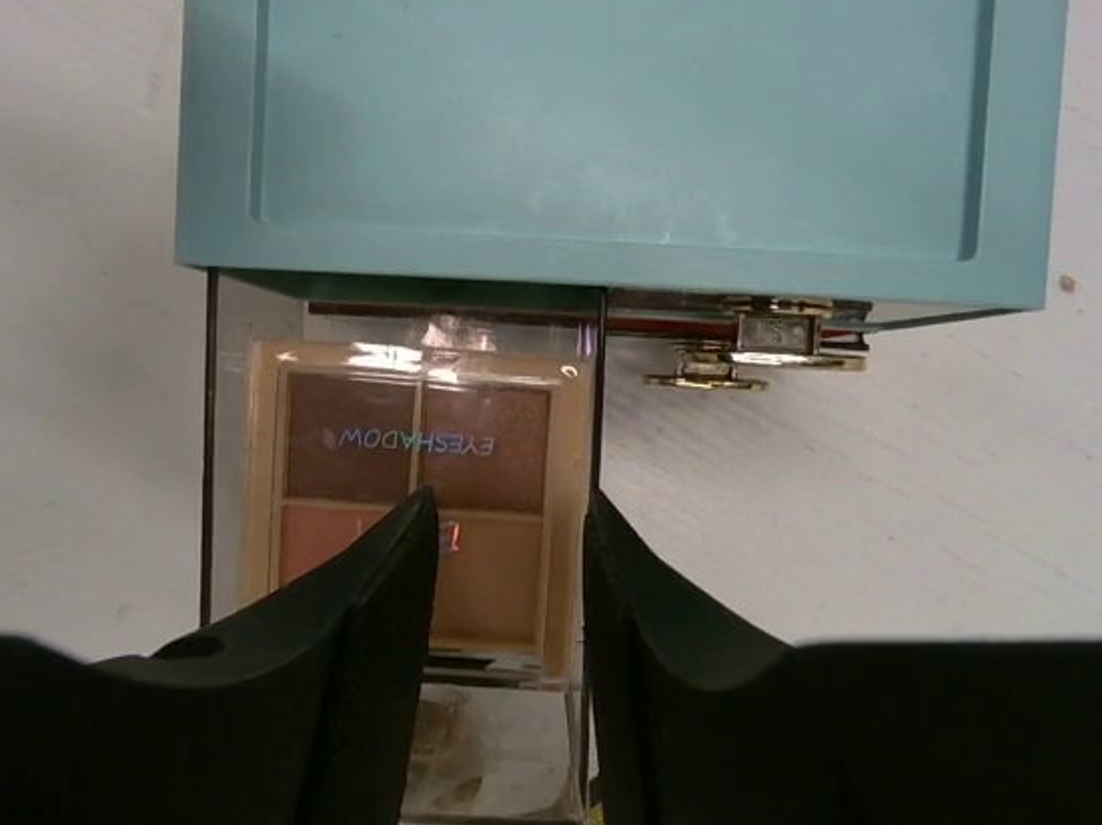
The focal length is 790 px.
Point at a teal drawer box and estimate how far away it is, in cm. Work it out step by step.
Location: (806, 113)
Endpoints: (183, 127), (1054, 127)
Span in pixels = 1054 - 183 = 871 px
True span ~ 16.0 cm
Depth = focal length * true span / span in pixels = 790 * 16.0 / 871 = 14.5 cm
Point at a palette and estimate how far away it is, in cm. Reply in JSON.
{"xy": [355, 423], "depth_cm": 15.3}
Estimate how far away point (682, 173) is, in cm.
14.5
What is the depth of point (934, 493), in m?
0.293
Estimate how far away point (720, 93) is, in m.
0.145
